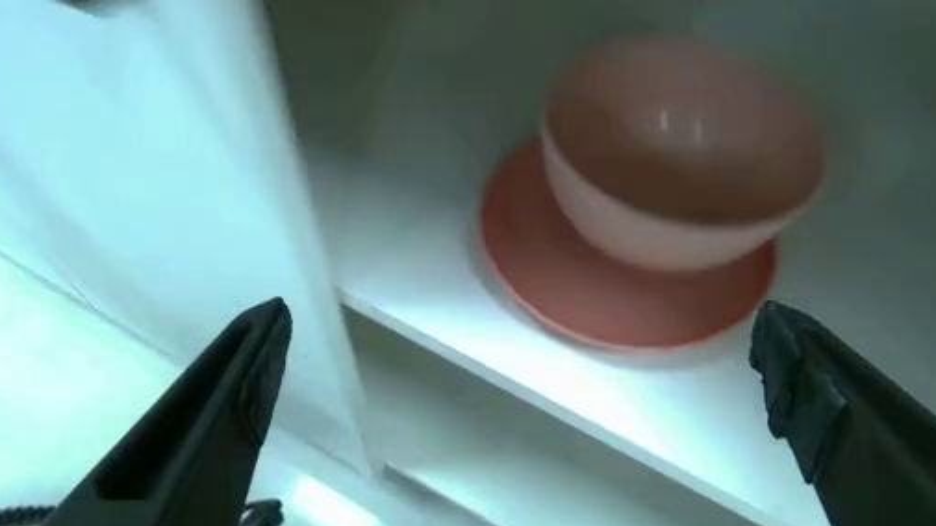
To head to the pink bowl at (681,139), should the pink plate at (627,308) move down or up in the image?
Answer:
up
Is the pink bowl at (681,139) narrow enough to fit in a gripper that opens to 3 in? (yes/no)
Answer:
No
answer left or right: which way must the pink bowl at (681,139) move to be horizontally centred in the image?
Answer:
left
